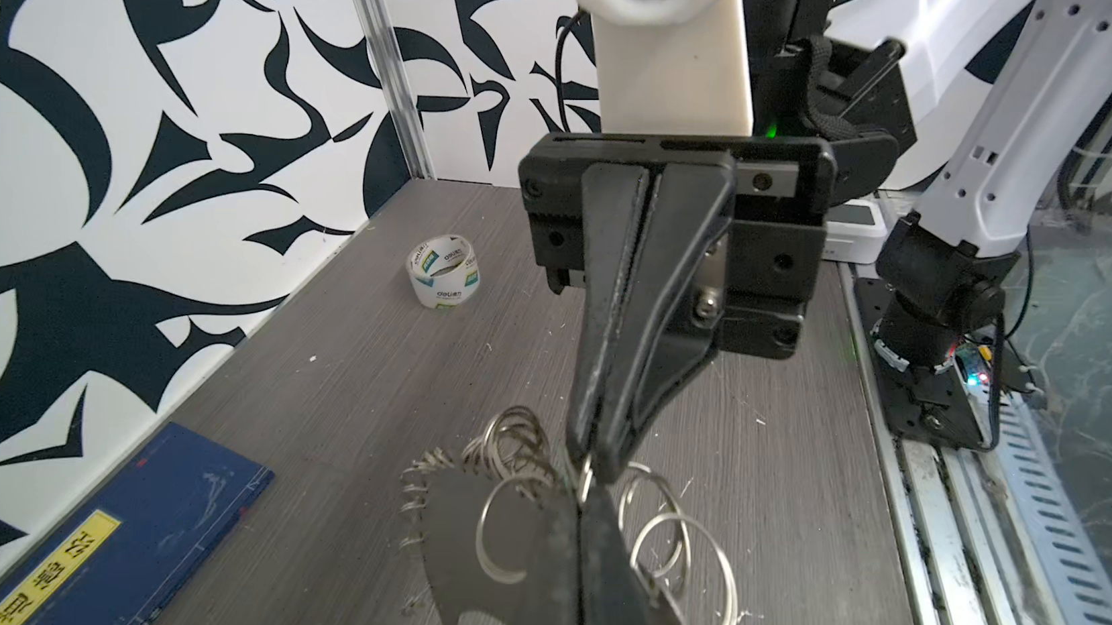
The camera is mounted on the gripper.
- From the camera's point of view, which is nearer: the tape roll or the blue book?
- The blue book.
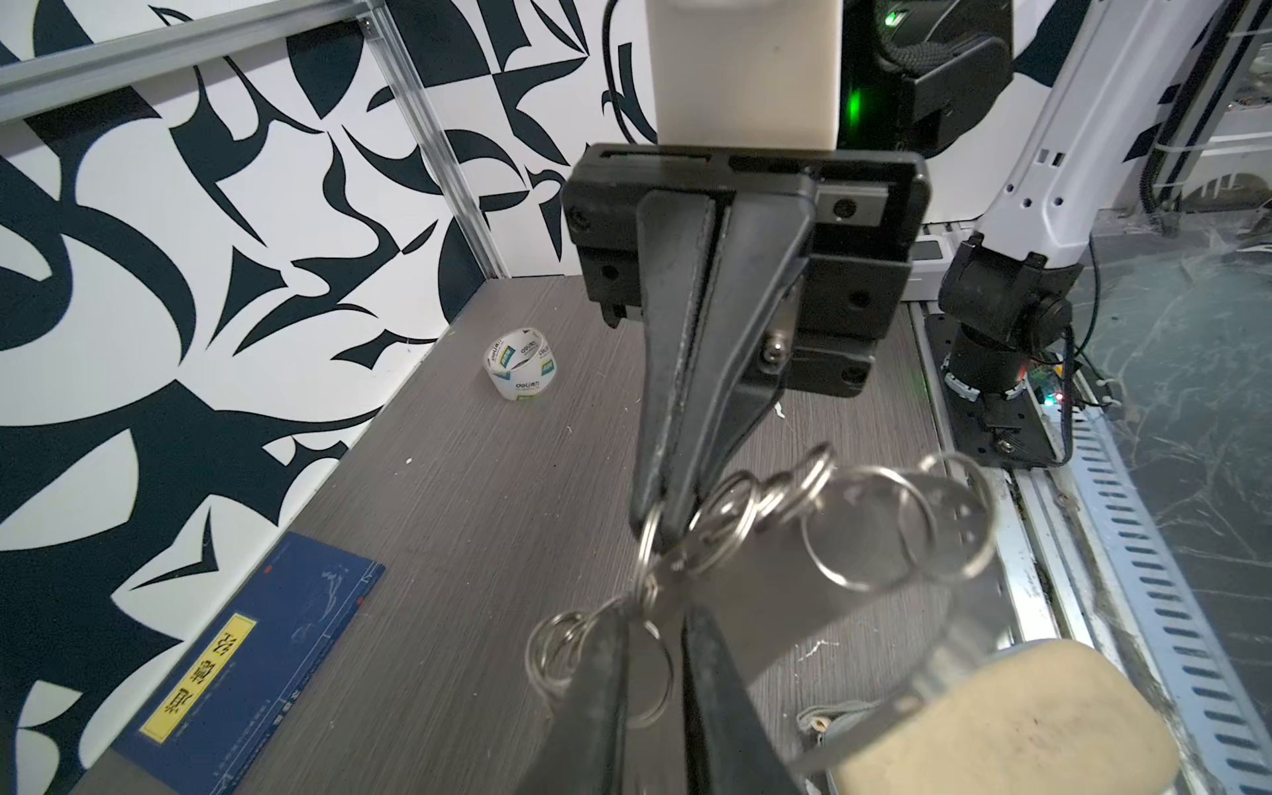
- From the camera's point of view, which is nearer: the tape roll or the blue book?
- The blue book.
